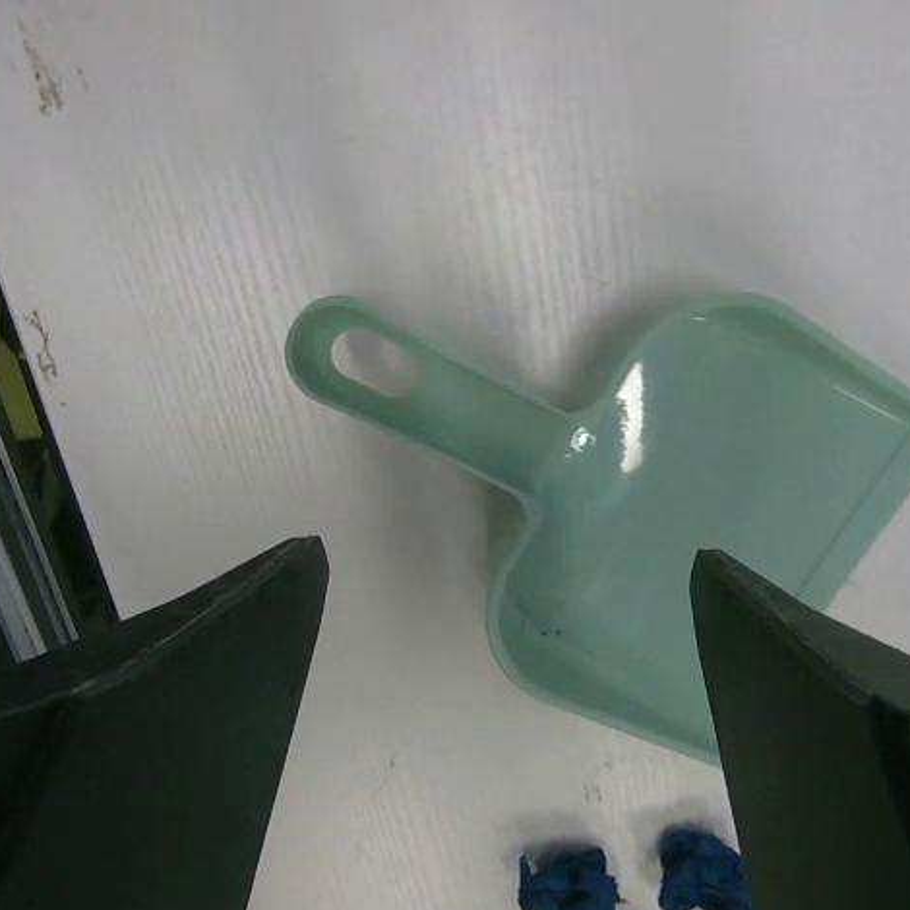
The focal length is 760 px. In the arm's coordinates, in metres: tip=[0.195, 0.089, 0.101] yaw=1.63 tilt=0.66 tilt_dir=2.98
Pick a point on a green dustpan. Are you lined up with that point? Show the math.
Green dustpan: at (742, 436)
Spot straight below the gripper: (474, 471)
Offset right in the image ≈ 0.090 m
Offset up in the image ≈ 0.004 m
Image right, in the arm's axes = (cos(yaw), sin(yaw)) = (cos(1.63), sin(1.63)) = (-0.059, 0.998)
Image up, in the arm's axes = (-sin(yaw), cos(yaw)) = (-0.998, -0.059)
Move = offset right * image right + offset up * image up = 0.090 * (-0.059, 0.998) + 0.004 * (-0.998, -0.059) = (-0.009, 0.090) m
New position = tip + move = (0.195, 0.089) + (-0.009, 0.090) = (0.186, 0.179) m
Length of the move = sqrt((-0.009)^2 + 0.090^2) = 0.090 m
Lined up (within 0.02 m)? 0.090 >= 0.02, so no
